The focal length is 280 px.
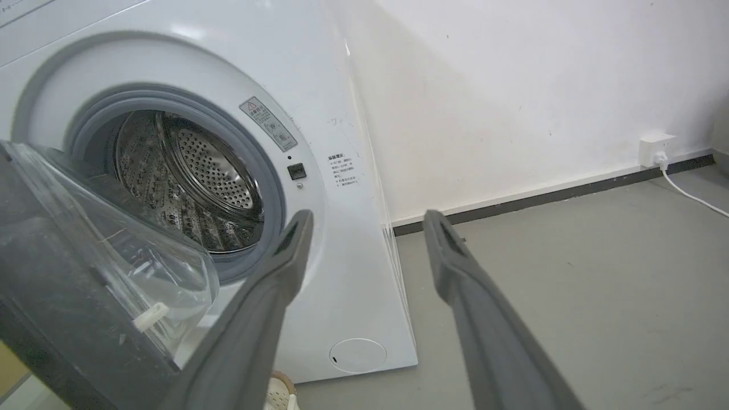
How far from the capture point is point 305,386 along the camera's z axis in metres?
0.626

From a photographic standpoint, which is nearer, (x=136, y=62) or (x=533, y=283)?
(x=136, y=62)

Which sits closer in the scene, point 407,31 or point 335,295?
point 335,295

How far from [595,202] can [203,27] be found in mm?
1155

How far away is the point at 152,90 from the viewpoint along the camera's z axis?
14.10 inches

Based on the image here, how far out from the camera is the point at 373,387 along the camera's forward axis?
0.589 metres

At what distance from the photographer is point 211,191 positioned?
0.828 metres

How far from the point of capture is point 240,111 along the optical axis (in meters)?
0.370

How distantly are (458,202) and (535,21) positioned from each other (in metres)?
0.565

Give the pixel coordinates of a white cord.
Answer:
[686, 193]

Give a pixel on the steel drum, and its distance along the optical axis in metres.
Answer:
(188, 176), 0.801 metres

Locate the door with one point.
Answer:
(68, 273)

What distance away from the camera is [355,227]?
16.86 inches

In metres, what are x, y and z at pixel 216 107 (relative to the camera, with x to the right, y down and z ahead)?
(-0.197, -0.128, 0.369)

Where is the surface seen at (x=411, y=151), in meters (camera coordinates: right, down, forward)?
(0.153, -0.168, 0.900)

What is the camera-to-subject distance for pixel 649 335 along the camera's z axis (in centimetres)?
51.7

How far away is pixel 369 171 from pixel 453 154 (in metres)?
0.592

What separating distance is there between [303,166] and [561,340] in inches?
24.53

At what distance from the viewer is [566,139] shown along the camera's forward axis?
34.64 inches
